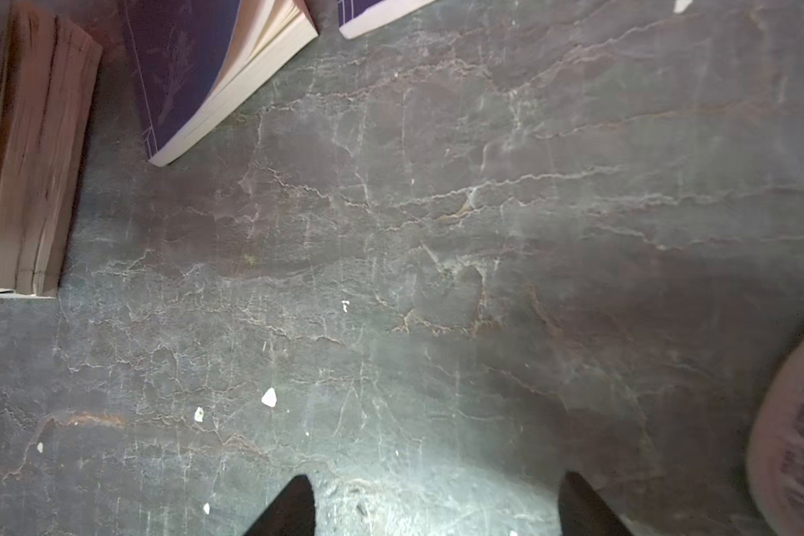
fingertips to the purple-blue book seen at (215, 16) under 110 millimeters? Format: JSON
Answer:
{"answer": false}
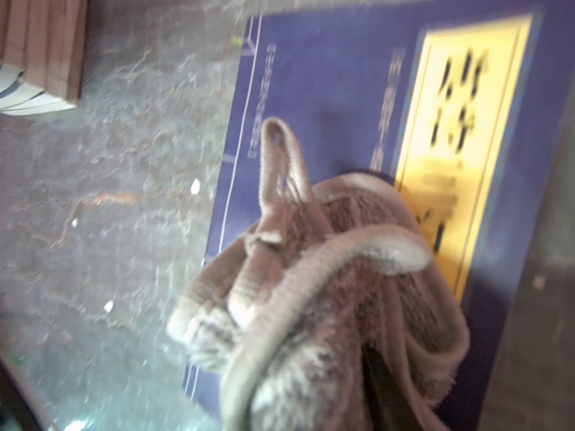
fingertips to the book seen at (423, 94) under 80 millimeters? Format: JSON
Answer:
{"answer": false}
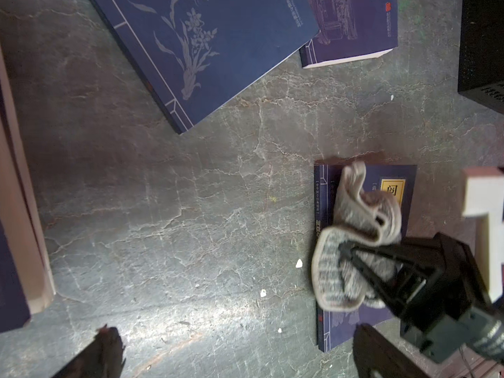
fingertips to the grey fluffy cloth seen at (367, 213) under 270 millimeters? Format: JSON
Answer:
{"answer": true}
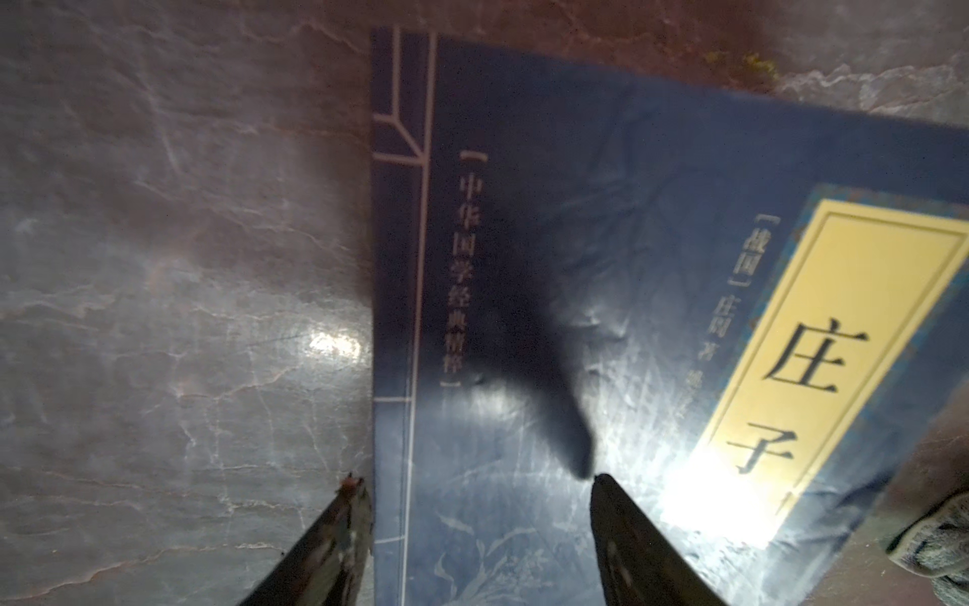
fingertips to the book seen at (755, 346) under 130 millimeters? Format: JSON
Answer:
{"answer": true}
